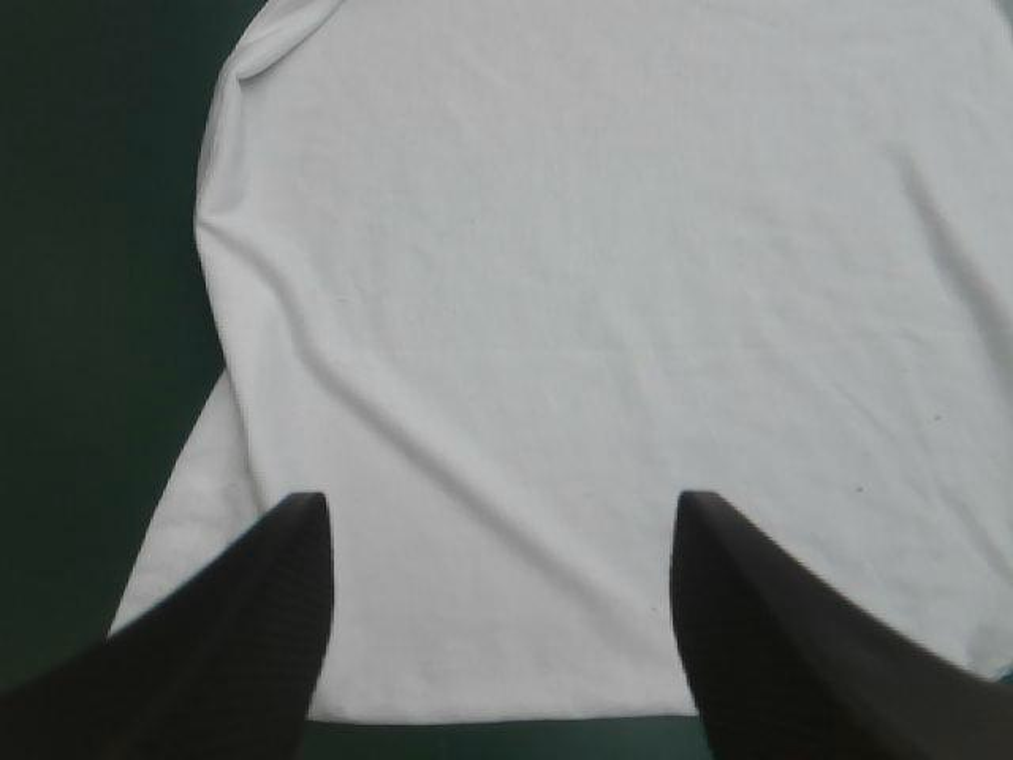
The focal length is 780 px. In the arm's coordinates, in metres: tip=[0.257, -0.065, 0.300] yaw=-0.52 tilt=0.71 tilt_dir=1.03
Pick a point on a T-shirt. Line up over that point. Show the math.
T-shirt: pixel (602, 285)
Where the gripper would land: (502, 597)
Error right in the image: about 0.052 m
Error up in the image: about 0.142 m
Image right, in the arm's axes = (cos(yaw), sin(yaw)) = (cos(-0.52), sin(-0.52)) = (0.868, -0.497)
Image up, in the arm's axes = (-sin(yaw), cos(yaw)) = (0.497, 0.868)
Move = error right * image right + error up * image up = 0.052 * (0.868, -0.497) + 0.142 * (0.497, 0.868) = (0.116, 0.097) m
Goal = tip + move = (0.257, -0.065) + (0.116, 0.097) = (0.373, 0.032) m
Length of the move = sqrt(0.116^2 + 0.097^2) = 0.151 m
Lined up already (within 0.02 m)? 0.151 >= 0.02, so no
